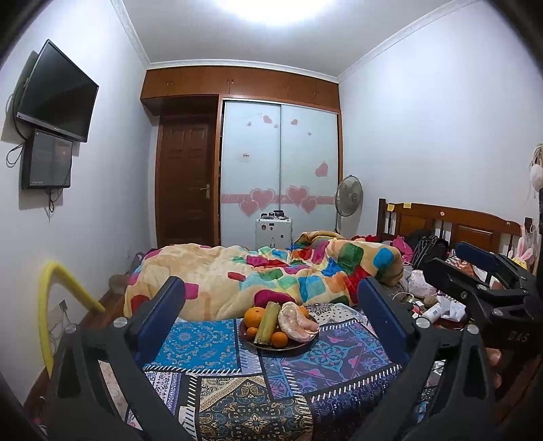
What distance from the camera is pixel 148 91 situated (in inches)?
72.38

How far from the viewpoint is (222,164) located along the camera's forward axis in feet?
7.322

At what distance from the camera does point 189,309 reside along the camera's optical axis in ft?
2.162

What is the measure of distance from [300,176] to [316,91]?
3.896 feet

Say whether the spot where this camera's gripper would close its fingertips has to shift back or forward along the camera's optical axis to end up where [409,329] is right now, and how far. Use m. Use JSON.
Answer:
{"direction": "back", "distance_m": 0.063}

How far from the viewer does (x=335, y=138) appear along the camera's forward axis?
2460 millimetres

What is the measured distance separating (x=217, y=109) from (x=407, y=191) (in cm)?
211.8

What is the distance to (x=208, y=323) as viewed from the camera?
49.0 cm

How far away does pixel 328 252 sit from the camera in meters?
1.092

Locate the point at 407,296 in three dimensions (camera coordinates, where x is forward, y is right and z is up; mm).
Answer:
(906, 739, -427)

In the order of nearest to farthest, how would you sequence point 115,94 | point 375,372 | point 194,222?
point 375,372 < point 115,94 < point 194,222

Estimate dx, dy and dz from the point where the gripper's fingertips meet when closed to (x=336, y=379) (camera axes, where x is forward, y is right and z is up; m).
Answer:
(0.157, 0.120, -0.263)

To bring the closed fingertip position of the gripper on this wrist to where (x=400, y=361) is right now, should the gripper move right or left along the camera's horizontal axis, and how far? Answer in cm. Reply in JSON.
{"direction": "right", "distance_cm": 5.6}

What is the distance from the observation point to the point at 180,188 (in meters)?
2.689

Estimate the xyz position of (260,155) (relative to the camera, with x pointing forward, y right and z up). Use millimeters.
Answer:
(2305, -128, 721)

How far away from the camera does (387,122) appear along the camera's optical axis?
1627mm

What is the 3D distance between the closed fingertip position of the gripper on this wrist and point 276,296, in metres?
0.627

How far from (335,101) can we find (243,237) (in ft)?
7.007

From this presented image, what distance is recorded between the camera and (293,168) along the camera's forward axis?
2.393 meters

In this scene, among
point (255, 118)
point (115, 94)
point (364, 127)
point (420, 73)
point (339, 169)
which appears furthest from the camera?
point (339, 169)

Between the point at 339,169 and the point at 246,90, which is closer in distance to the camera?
the point at 246,90

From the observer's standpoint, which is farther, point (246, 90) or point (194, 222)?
point (194, 222)

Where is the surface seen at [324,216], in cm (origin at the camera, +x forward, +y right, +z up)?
(252.4, 65.2, 2.8)

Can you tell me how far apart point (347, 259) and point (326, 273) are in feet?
0.418

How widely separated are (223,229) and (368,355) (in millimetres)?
2106

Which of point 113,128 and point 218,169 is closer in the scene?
point 113,128

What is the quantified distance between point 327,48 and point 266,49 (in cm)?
67.6
